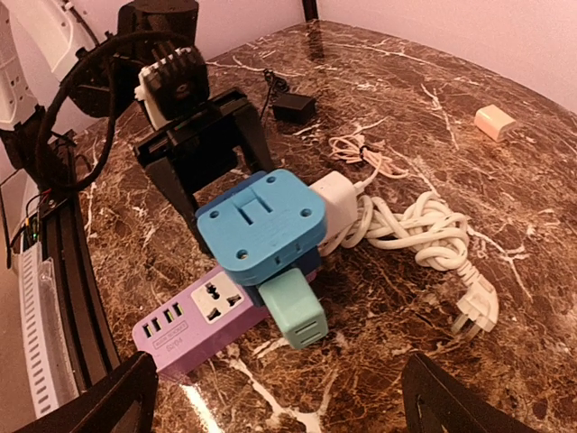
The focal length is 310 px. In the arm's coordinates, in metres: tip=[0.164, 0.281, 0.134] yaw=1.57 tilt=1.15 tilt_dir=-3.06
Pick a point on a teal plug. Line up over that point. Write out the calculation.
Teal plug: at (295, 308)
Spot straight below the gripper: (312, 406)
Error right in the image ≈ -0.001 m
Error up in the image ≈ 0.045 m
Image right, in the arm's axes = (cos(yaw), sin(yaw)) = (cos(1.57), sin(1.57)) = (0.001, 1.000)
Image up, in the arm's axes = (-sin(yaw), cos(yaw)) = (-1.000, 0.001)
Move = error right · image right + error up · image up = -0.001 · (0.001, 1.000) + 0.045 · (-1.000, 0.001) = (-0.045, -0.001) m
Goal = tip + move = (0.164, 0.281) + (-0.045, -0.001) = (0.119, 0.280) m
Distance to move = √((-0.045)² + (-0.001)²) = 0.045 m
Already lined up (within 0.02 m)? 0.045 ≥ 0.02, so no
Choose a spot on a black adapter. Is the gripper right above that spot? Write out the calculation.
Black adapter: at (291, 107)
Spot straight below the gripper: (312, 406)
Error right in the image ≈ -0.004 m
Error up in the image ≈ 0.341 m
Image right, in the arm's axes = (cos(yaw), sin(yaw)) = (cos(1.57), sin(1.57)) = (0.001, 1.000)
Image up, in the arm's axes = (-sin(yaw), cos(yaw)) = (-1.000, 0.001)
Move = error right · image right + error up · image up = -0.004 · (0.001, 1.000) + 0.341 · (-1.000, 0.001) = (-0.341, -0.004) m
Goal = tip + move = (0.164, 0.281) + (-0.341, -0.004) = (-0.177, 0.277) m
Distance to move = √((-0.341)² + (-0.004)²) = 0.341 m
Lined up (within 0.02 m)? 0.341 ≥ 0.02, so no
